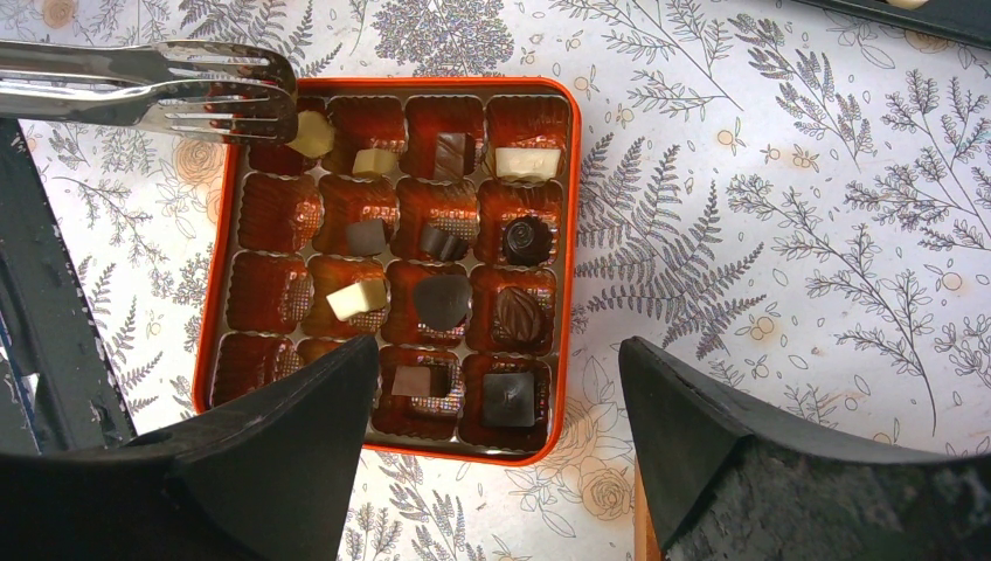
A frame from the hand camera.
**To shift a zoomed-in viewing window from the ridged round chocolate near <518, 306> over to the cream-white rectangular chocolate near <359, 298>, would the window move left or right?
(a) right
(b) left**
(b) left

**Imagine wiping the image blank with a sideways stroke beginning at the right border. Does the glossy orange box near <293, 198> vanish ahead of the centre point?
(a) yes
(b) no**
(b) no

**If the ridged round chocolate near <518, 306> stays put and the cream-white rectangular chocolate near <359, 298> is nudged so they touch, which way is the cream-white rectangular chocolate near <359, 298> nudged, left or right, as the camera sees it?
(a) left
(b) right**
(b) right

